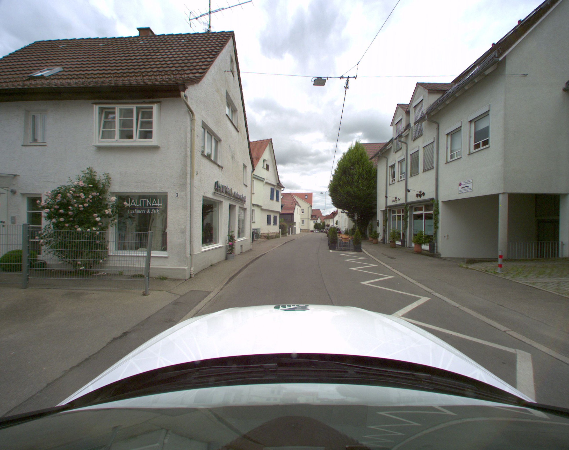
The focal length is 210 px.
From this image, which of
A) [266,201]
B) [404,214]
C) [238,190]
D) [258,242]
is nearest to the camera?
[238,190]

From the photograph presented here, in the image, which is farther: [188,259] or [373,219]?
[373,219]

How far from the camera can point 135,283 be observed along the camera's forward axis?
519 centimetres

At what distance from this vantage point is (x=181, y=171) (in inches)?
224

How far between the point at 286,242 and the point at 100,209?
48.1 ft

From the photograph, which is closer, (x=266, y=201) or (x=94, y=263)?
(x=94, y=263)

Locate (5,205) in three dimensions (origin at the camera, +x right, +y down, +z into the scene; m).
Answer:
(-8.25, -0.52, 6.20)

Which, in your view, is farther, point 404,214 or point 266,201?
point 266,201

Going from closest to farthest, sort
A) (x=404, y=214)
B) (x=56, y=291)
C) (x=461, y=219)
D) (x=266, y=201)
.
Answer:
(x=56, y=291), (x=461, y=219), (x=404, y=214), (x=266, y=201)

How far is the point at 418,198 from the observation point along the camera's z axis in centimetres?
1351

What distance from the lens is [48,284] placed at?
4.73 metres

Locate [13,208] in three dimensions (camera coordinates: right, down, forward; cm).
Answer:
(-780, -41, 603)

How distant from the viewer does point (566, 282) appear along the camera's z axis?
5.36m

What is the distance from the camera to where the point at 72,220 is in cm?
535

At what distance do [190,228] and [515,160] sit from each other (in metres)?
11.9

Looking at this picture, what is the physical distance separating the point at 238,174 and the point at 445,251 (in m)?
11.5

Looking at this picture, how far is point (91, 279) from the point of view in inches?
209

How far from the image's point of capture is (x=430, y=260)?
372 inches

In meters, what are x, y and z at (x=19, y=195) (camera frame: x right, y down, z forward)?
(-7.62, -0.79, 6.03)

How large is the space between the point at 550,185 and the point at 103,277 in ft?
50.4

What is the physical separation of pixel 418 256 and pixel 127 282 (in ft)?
38.3

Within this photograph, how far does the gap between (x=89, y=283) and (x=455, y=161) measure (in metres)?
14.6

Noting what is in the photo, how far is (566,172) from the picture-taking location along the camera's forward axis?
8.14 meters
